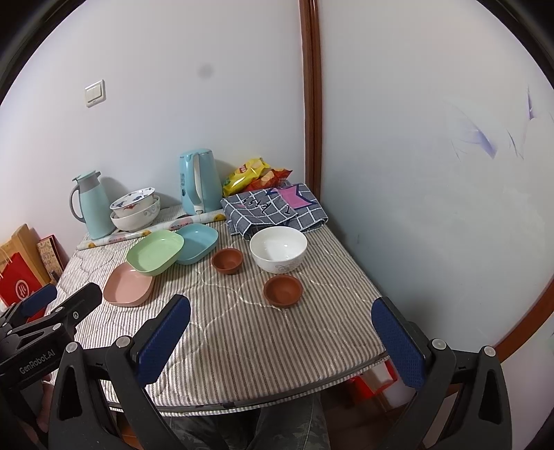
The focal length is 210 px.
In this photo, of the white bowl located at (277, 249) and the brown bowl located at (283, 291), the one closer to the camera is the brown bowl.
The estimated width of the white bowl located at (277, 249) is 0.118 m.
The 3D distance between the teal plate located at (200, 238) and the brown bowl located at (283, 291) comes to 0.291 m.
The picture puts the blue kettle located at (200, 183) at a depth of 0.603 m.
